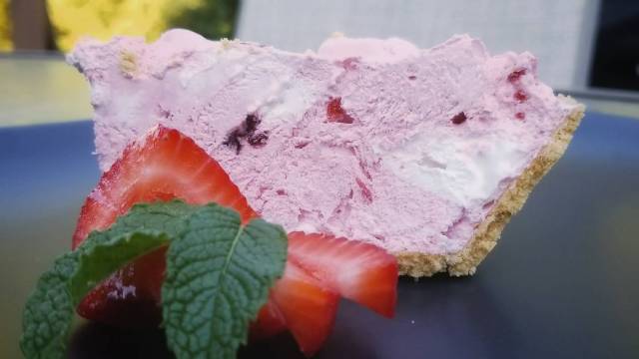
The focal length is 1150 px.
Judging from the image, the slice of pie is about 107 mm long.
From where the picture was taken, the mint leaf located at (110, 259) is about 192 mm away.
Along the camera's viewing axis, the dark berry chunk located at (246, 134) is 249 mm out.
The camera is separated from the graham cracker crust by 249 mm.
